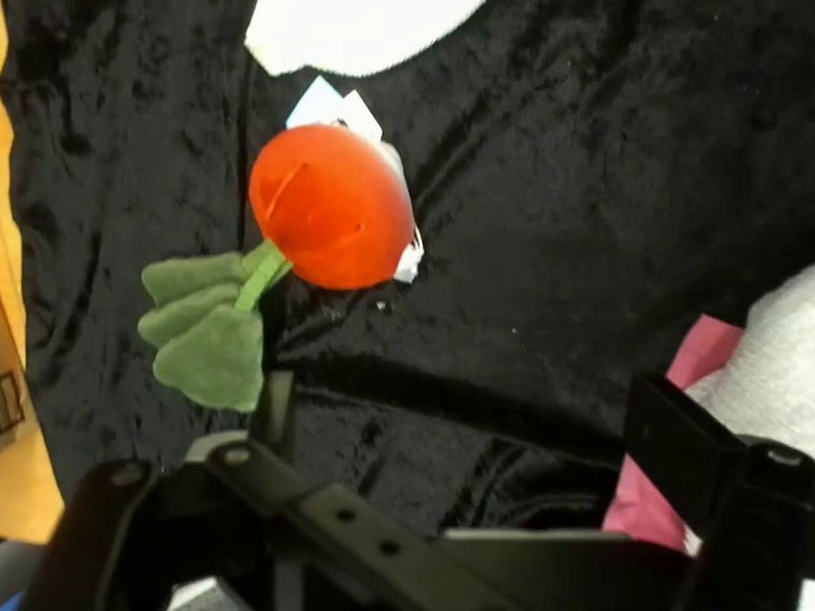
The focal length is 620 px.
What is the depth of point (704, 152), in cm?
28.9
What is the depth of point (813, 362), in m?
0.26
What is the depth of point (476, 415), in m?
0.36
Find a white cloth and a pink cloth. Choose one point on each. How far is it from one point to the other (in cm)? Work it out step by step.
White cloth: at (348, 36), depth ≈ 30.9 cm
Pink cloth: at (643, 516), depth ≈ 30.7 cm
Gap in the image plane ≈ 27.8 cm
Depth gap = 30.9 − 30.7 = 0.2 cm
Total distance = √(gap in the image plane² + depth gap²) = √(27.8² + 0.2²) = 27.8 cm
